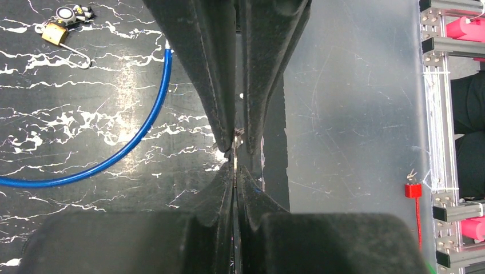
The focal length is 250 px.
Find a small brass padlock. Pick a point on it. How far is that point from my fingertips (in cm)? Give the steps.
Where the fingertips would meet: pixel (234, 168), depth ≈ 14.9 cm
Small brass padlock: pixel (51, 32), depth ≈ 39.9 cm
Forward = object depth - fingertip depth = 39.9 - 14.9 = 25.0 cm
Right of the fingertips ≈ -30.2 cm
Down from the fingertips ≈ -19.2 cm
Total distance = √(forward² + right² + down²) = √(25.0² + (-30.2)² + (-19.2)²) = 43.7 cm
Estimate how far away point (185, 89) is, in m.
0.460
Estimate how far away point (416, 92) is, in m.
0.603
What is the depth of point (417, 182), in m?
0.589
